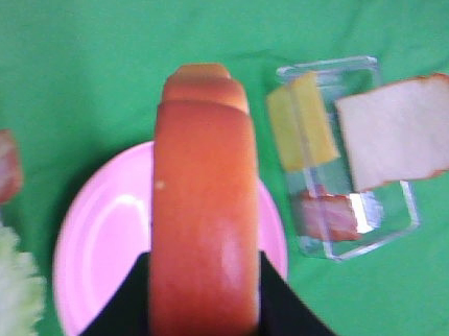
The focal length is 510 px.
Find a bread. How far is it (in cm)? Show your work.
Location: (409, 128)
Opposite edges: (398, 81), (420, 179)
Size in pixels = √((420 − 398)² + (179 − 81)²) = 100 px
Real size ≈ 9.9 cm
Depth = focal length × real size ÷ size in pixels = 510 × 9.9 ÷ 100 = 50.5 cm
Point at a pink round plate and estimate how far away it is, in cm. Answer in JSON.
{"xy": [105, 232], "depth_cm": 40.7}
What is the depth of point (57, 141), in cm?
41.9
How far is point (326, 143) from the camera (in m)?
0.462
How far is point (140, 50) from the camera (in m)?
0.477
